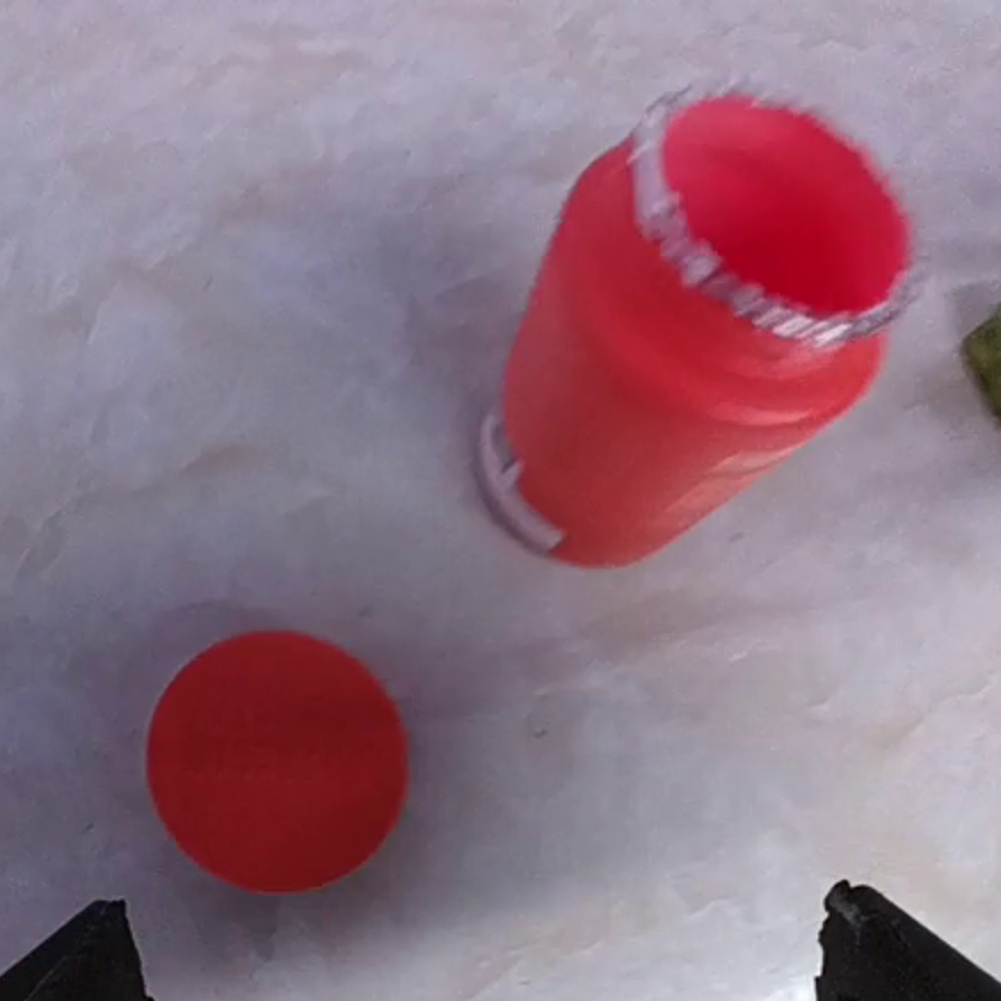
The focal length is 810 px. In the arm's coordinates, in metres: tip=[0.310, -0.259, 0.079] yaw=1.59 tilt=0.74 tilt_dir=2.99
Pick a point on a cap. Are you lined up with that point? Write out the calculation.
Cap: at (277, 741)
Spot straight below the gripper: (429, 877)
Offset right in the picture ≈ -0.030 m
Offset up in the picture ≈ 0.030 m
Picture right, in the arm's axes = (cos(yaw), sin(yaw)) = (cos(1.59), sin(1.59)) = (-0.019, 1.000)
Picture up, in the arm's axes = (-sin(yaw), cos(yaw)) = (-1.000, -0.019)
Move = offset right × picture right + offset up × picture up = -0.030 × (-0.019, 1.000) + 0.030 × (-1.000, -0.019) = (-0.029, -0.031) m
Target = tip + move = (0.310, -0.259) + (-0.029, -0.031) = (0.281, -0.290) m
Length of the move = √((-0.029)² + (-0.031)²) = 0.042 m
Lined up (within 0.02 m)? 0.042 ≥ 0.02, so no
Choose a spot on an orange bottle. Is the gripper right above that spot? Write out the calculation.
Orange bottle: at (725, 275)
Spot straight below the gripper: (429, 877)
Offset right in the picture ≈ 0.024 m
Offset up in the picture ≈ 0.077 m
Picture right, in the arm's axes = (cos(yaw), sin(yaw)) = (cos(1.59), sin(1.59)) = (-0.019, 1.000)
Picture up, in the arm's axes = (-sin(yaw), cos(yaw)) = (-1.000, -0.019)
Move = offset right × picture right + offset up × picture up = 0.024 × (-0.019, 1.000) + 0.077 × (-1.000, -0.019) = (-0.077, 0.023) m
Target = tip + move = (0.310, -0.259) + (-0.077, 0.023) = (0.233, -0.236) m
Length of the move = √((-0.077)² + 0.023²) = 0.080 m
Lined up (within 0.02 m)? 0.080 ≥ 0.02, so no
